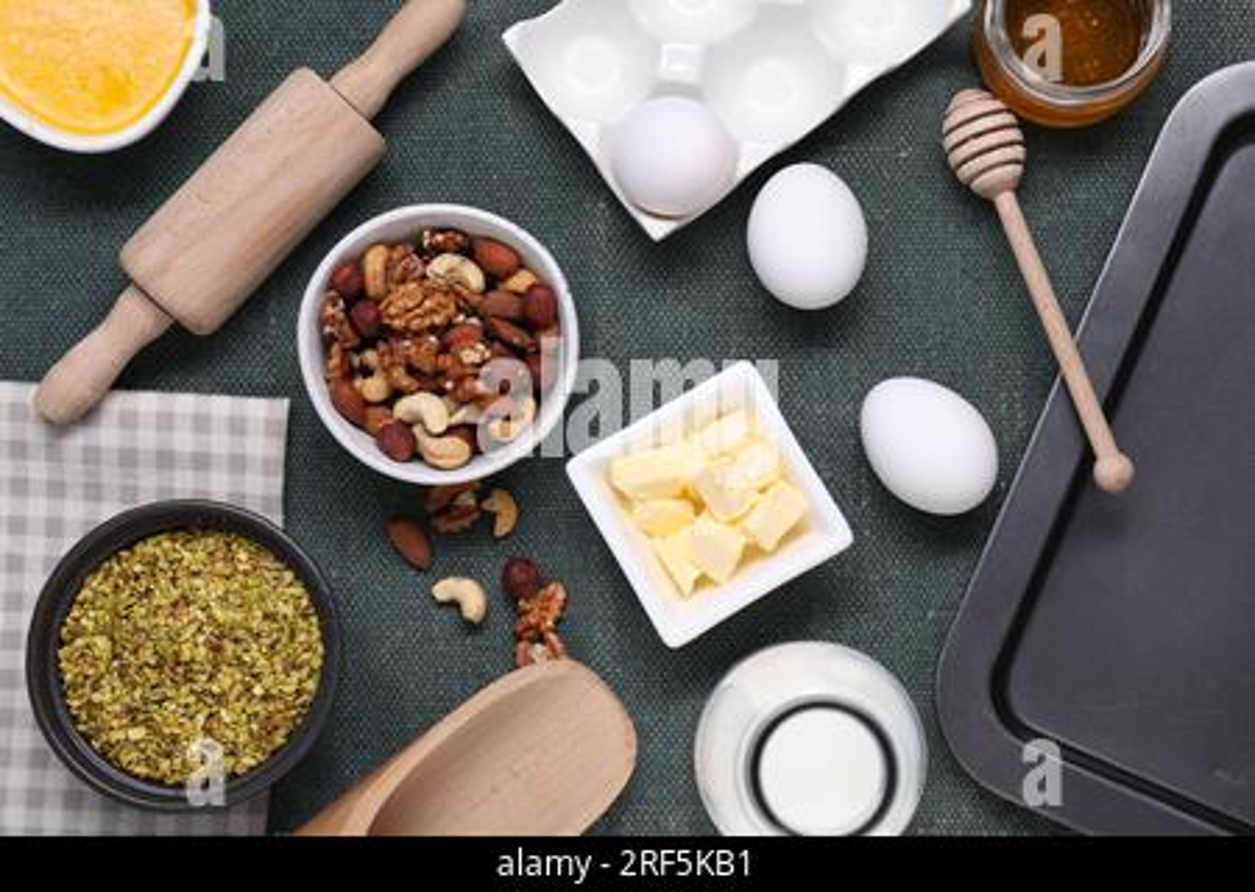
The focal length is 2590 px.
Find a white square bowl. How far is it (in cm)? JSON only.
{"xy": [759, 567], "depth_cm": 102.0}
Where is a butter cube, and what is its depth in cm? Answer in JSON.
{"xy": [656, 472], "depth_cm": 101.9}
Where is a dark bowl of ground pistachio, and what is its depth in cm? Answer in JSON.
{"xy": [182, 656], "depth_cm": 100.7}
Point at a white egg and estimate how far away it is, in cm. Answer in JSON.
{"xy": [807, 238], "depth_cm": 101.2}
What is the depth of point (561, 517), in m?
1.07
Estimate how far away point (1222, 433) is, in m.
1.05
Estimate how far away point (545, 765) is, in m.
1.03
